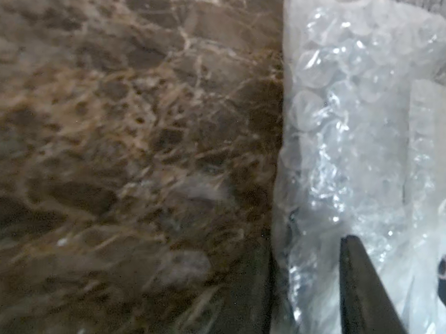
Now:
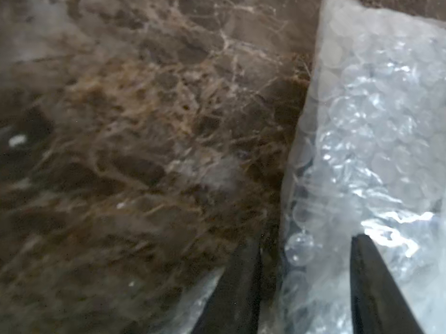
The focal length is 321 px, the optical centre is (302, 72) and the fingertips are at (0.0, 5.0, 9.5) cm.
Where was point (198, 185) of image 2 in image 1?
[160, 209]
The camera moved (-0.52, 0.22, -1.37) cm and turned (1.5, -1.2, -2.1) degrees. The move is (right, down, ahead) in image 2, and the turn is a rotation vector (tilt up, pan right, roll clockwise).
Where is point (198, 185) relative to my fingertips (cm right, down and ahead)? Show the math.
Same point in image 1: (160, 209)
Lens distortion: small
Corrected for the turn = (160, 209) rotated by (-1.5, 1.2, 2.1) degrees = (161, 213)
Shift in x = 161 - 198 = -37 px
Pixels from centre = 161 - 302 = -141 px
Depth = (focal length × move right - pixels from centre × move ahead) / shift = (321 × (-0.52) - (-141) × (-1.37)) / (-37) = (-166.92 - 193.17) / (-37) = -360.09 / (-37) = 9.7 cm
Right of the camera ≈ -3.1 cm
Down from the camera ≈ 3.2 cm
Offset = (right, down, depth) - fingertips = (-3.1, 3.2, 9.7) - (0.0, 5.0, 9.5) = (-3.1, -1.8, 0.2) cm
Between the fingers? maybe
